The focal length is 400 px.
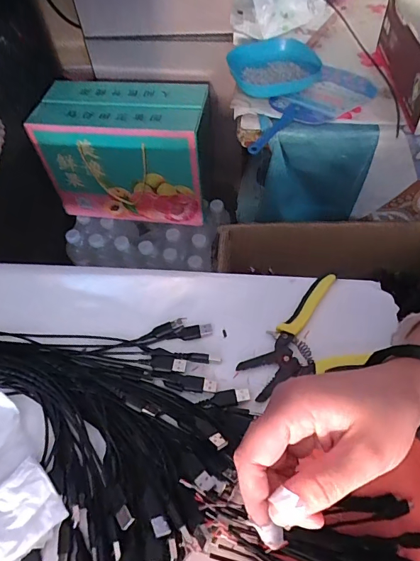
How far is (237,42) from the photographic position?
0.70m

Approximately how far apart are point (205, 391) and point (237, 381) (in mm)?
33

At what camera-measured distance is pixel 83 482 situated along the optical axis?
337mm

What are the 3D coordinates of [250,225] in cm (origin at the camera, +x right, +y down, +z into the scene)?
(7.4, -10.0, 71.9)

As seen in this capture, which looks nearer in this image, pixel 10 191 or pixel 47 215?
pixel 10 191

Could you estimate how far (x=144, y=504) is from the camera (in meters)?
0.30

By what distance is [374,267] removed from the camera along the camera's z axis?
0.79 meters

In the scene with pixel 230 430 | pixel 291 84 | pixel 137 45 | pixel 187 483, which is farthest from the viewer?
pixel 137 45

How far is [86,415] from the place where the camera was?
0.36m

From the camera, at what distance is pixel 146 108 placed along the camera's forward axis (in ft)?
2.46

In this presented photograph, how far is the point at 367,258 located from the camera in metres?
0.77

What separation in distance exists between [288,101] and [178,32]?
28.7 centimetres

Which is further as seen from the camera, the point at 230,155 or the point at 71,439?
the point at 230,155

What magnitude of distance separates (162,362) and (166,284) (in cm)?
10.2

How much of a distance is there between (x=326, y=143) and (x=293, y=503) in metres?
0.50

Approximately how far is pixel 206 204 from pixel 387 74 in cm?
44.9

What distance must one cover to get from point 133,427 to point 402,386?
0.23 meters

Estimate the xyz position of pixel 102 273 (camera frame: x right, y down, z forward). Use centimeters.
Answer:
(-12.8, -0.9, 47.1)

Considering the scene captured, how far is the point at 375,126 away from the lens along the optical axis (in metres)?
0.57

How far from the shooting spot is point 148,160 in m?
0.75

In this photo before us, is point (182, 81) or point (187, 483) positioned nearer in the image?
point (187, 483)

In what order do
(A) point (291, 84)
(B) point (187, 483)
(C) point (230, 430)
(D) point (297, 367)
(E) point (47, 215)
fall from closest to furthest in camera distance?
(B) point (187, 483) < (C) point (230, 430) < (D) point (297, 367) < (A) point (291, 84) < (E) point (47, 215)

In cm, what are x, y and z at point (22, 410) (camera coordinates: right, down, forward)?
(-17.9, 12.4, 37.9)
